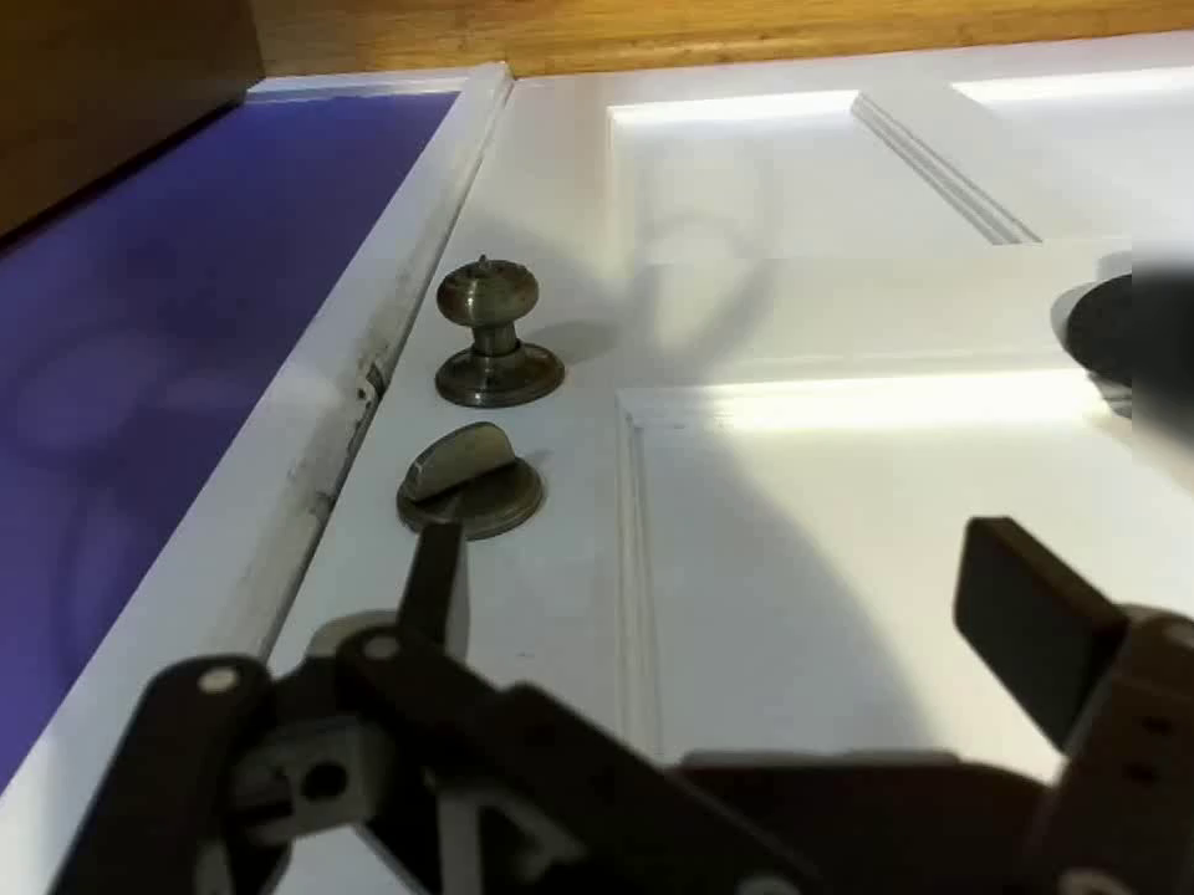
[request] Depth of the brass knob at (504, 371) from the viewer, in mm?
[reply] About 486 mm.
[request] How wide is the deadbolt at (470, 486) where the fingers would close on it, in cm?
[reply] About 5.6 cm.
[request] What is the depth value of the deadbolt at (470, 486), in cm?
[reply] About 39.2 cm.
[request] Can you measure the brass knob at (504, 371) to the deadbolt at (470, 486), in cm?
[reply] About 11.1 cm.
